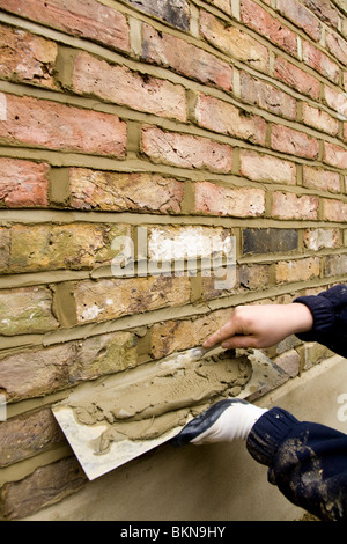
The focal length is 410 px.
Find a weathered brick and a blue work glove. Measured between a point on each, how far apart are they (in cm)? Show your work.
Weathered brick: pixel (128, 87), depth: about 57.9 cm
Blue work glove: pixel (220, 423), depth: about 59.0 cm
Gap across the image: about 49.8 cm
Depth gap = 59.0 - 57.9 = 1.1 cm
Distance = sqrt(gap across the image^2 + depth gap^2) = sqrt(49.8^2 + 1.1^2) = 49.8 cm
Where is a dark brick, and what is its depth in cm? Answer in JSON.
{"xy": [268, 240], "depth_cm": 80.5}
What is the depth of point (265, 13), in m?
0.773
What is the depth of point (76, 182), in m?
0.539
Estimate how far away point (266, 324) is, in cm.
61.9
